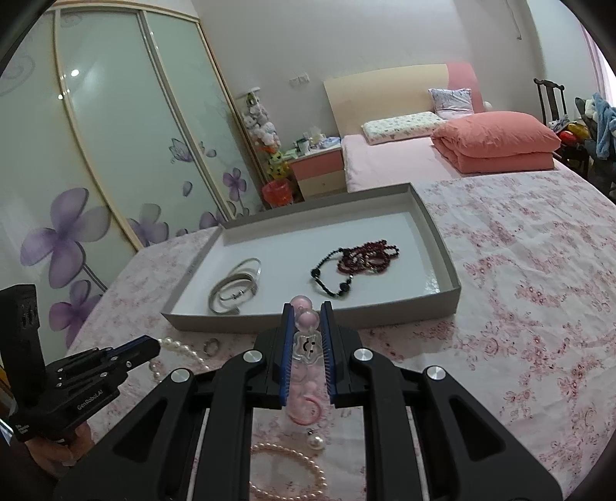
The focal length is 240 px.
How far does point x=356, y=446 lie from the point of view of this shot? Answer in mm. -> ~120 millimeters.
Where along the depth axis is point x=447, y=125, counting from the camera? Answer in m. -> ~0.994 meters.
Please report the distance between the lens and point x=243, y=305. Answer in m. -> ~0.270 meters.
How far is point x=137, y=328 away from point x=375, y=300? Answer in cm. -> ~36.3 centimeters.
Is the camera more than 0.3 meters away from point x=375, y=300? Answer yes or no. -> No.
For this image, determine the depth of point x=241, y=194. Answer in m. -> ~1.951 meters.
